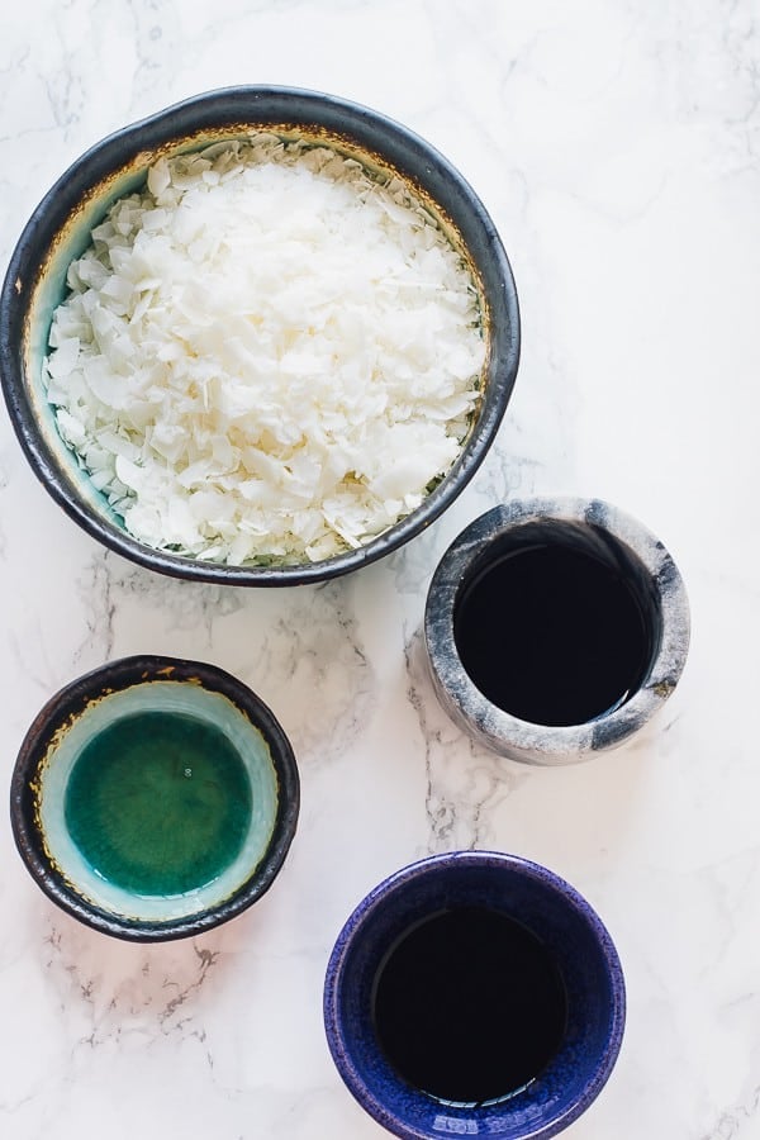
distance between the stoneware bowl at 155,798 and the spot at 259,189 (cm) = 19.4
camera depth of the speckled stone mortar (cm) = 63.6
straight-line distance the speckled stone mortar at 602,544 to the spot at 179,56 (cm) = 21.4
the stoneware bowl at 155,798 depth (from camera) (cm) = 66.0
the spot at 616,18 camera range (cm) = 68.9
